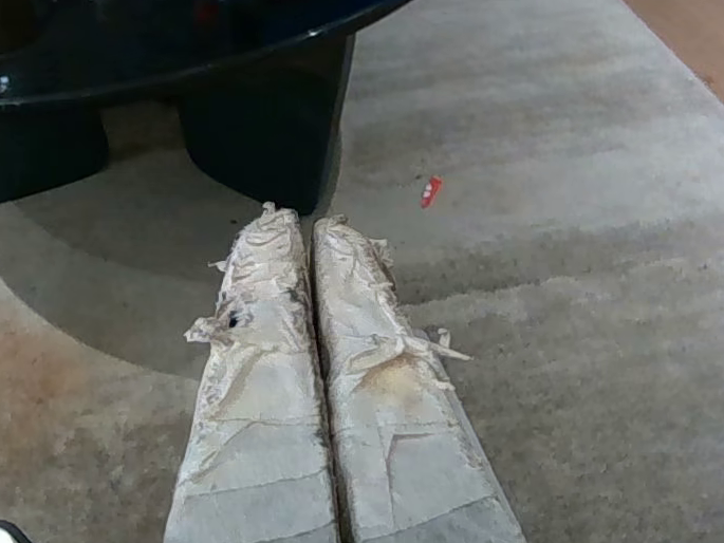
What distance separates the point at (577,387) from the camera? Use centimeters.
84.8 centimeters.
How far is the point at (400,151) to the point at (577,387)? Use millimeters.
About 466 millimeters, straight-line.
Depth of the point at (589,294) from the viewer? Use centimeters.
The camera is 94.0 centimeters from the point at (589,294).
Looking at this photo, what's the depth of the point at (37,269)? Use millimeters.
Estimated at 924 millimeters.
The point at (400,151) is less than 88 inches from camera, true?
yes
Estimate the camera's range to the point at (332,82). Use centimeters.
It's 78.7 centimeters away.
